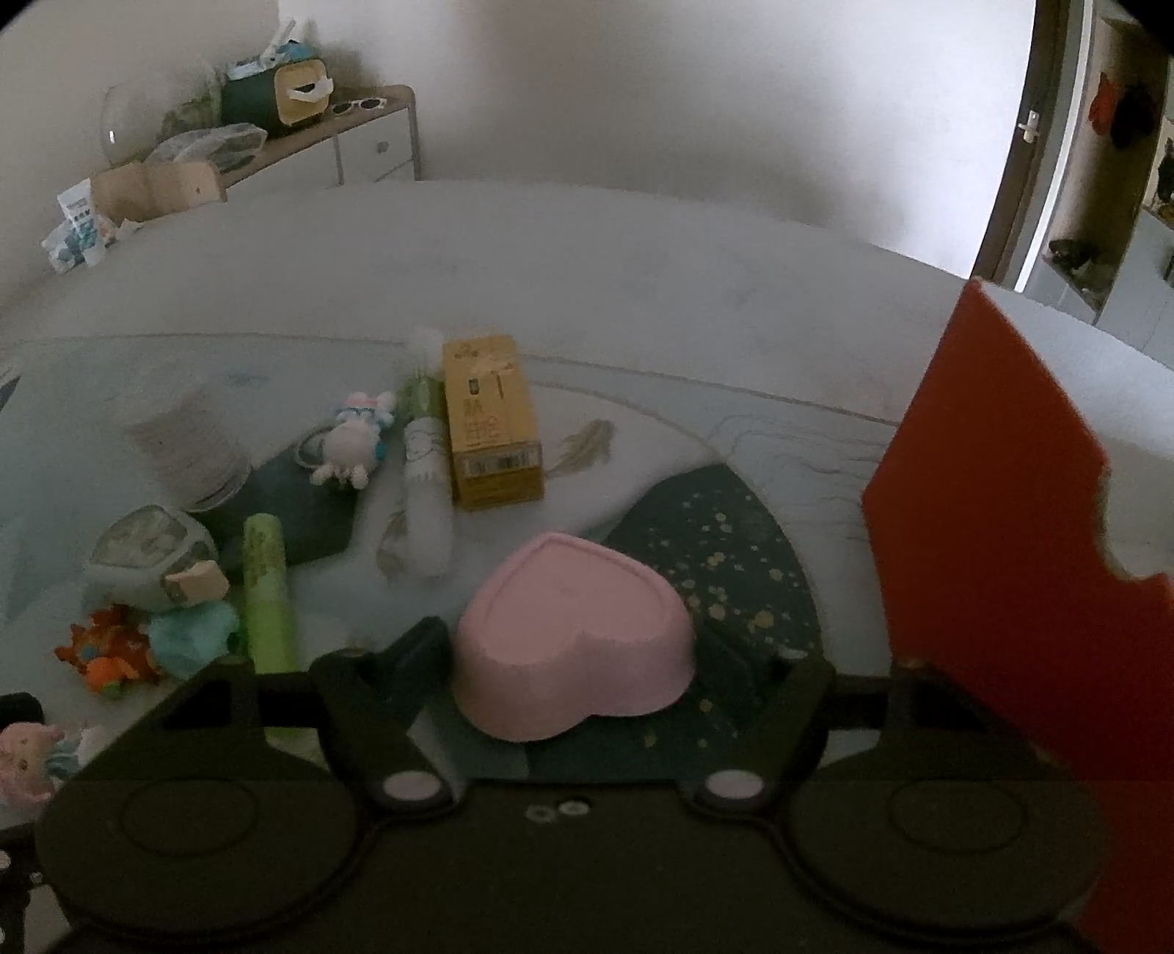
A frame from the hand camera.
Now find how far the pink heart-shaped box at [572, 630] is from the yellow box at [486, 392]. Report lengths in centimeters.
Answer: ~9.8cm
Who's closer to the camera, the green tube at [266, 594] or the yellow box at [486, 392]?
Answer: the green tube
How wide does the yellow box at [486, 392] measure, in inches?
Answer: ~1.2in
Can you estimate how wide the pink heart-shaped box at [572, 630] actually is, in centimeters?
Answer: ~6.0cm
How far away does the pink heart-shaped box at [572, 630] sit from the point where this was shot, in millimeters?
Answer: ~134mm
